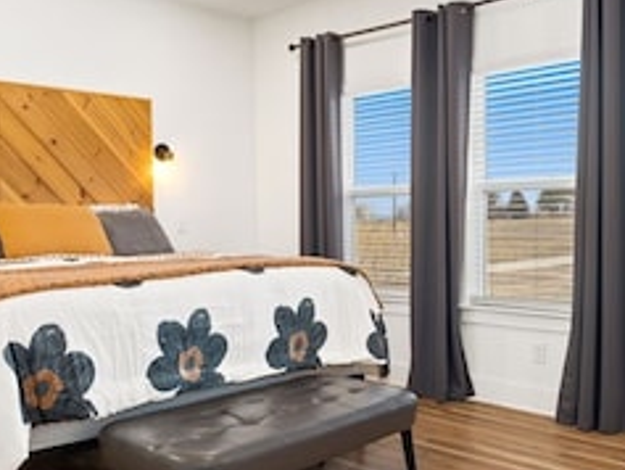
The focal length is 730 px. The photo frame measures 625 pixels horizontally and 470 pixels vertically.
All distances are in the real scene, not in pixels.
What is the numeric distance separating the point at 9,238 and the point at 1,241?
0.26 ft

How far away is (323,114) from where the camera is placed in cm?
494

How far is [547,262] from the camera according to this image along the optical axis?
4071 millimetres

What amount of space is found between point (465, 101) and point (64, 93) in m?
2.42

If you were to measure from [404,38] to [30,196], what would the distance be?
8.25ft

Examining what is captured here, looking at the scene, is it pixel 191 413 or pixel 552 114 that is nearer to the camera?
pixel 191 413

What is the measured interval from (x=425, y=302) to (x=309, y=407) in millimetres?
1961

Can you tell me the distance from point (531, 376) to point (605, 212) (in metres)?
1.02

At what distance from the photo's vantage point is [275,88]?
548 cm

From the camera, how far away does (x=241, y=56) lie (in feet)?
18.2

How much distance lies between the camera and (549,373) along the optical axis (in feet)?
13.0

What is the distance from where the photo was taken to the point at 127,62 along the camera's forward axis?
482cm

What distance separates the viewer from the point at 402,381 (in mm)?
4647

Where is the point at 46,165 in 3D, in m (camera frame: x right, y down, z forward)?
(-1.63, -0.43, 4.38)

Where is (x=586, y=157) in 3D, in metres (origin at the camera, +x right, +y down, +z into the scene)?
(1.34, -0.38, 3.65)

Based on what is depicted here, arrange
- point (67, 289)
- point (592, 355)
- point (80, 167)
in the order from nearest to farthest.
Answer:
point (67, 289) < point (592, 355) < point (80, 167)

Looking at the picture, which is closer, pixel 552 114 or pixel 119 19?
pixel 552 114

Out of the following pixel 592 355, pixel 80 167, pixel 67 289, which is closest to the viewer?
pixel 67 289

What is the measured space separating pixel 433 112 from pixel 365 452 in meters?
2.03

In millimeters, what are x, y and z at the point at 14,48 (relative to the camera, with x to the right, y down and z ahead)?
(-1773, -1102, 4252)

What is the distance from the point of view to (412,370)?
4394mm

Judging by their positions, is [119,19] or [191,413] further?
[119,19]

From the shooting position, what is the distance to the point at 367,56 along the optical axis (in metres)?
4.86
